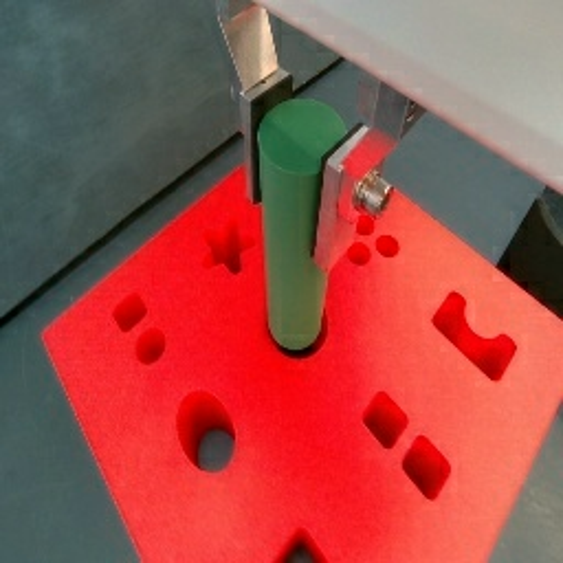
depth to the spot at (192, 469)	17 cm
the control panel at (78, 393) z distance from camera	no control panel in this image
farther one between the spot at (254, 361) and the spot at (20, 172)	the spot at (20, 172)
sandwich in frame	no
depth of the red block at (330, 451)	17 cm
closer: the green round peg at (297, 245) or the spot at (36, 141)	the green round peg at (297, 245)
